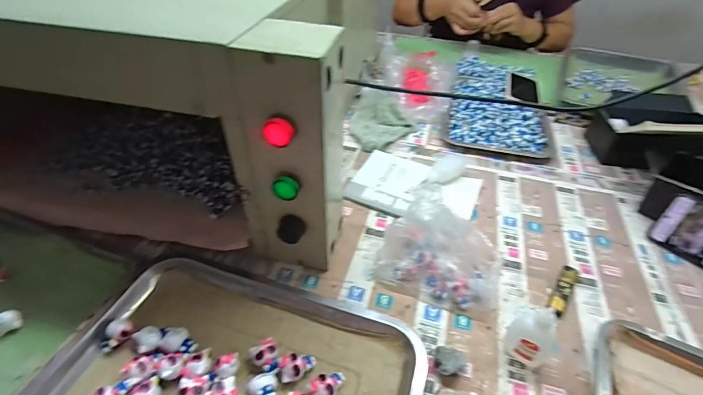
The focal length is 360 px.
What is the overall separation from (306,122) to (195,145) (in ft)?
1.122

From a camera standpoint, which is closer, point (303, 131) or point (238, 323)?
point (303, 131)

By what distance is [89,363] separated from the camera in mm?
379

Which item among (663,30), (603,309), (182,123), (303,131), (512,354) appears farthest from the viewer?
(663,30)

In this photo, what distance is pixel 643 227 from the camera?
53.5cm

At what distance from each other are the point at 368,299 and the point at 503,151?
15.46 inches

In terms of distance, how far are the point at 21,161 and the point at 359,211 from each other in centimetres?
58.5

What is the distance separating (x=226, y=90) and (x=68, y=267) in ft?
1.166

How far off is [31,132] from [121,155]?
17.9 centimetres

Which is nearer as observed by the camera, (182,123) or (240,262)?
(240,262)

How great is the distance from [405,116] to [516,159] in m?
0.225

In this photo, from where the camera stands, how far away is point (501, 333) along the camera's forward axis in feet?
1.363

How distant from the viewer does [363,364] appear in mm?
385

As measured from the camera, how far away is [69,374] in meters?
0.365

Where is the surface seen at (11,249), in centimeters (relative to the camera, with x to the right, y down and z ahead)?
(-44.6, 6.8, 48.9)

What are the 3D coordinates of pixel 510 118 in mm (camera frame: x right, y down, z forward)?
(318, -158, 719)

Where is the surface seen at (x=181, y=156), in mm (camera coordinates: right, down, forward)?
(-268, -65, 582)

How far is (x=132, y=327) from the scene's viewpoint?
0.394 m

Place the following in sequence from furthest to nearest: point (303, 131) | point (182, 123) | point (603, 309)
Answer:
point (182, 123)
point (603, 309)
point (303, 131)

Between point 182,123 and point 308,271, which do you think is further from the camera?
point 182,123

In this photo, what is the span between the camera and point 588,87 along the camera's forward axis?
0.853 meters

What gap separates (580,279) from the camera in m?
0.472

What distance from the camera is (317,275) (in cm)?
46.7
